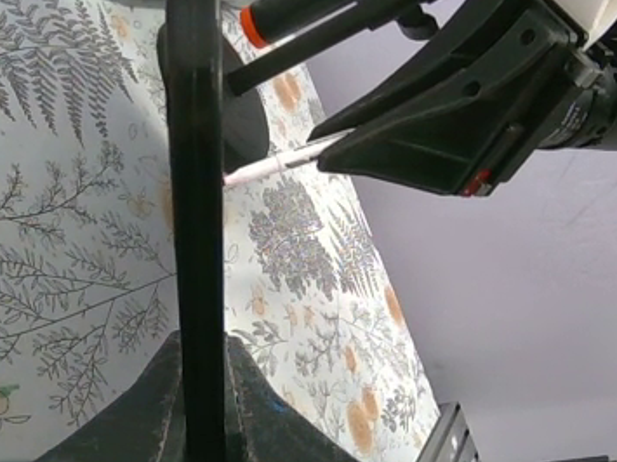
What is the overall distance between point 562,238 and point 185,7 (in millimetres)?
703

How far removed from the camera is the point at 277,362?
420 millimetres

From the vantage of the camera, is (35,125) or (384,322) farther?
(384,322)

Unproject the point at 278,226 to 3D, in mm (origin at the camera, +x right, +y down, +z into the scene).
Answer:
(-23, -3, 505)

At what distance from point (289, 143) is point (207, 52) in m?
0.526

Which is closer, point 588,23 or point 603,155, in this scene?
point 588,23

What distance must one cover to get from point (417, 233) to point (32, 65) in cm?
53.1

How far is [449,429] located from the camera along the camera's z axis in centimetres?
72.4

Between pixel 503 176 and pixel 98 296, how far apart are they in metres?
0.221

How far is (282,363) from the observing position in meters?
0.427

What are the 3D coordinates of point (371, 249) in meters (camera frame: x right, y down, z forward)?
(0.062, 0.019, 0.711)

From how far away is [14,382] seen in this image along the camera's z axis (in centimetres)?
22.6

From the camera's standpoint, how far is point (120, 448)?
0.082 meters

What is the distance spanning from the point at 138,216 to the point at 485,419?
559 millimetres

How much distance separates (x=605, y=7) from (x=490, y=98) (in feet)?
0.200

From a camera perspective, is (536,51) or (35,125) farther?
(536,51)

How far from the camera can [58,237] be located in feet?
0.904

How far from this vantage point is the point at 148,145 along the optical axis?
37.4cm

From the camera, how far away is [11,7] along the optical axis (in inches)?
12.00

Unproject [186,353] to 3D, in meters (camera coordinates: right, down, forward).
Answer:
(-0.016, 0.016, 0.090)

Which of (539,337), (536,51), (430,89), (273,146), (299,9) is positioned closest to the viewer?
(536,51)

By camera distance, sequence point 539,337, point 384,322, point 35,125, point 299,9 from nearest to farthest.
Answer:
point 35,125 < point 299,9 < point 384,322 < point 539,337

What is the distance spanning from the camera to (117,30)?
0.389 meters
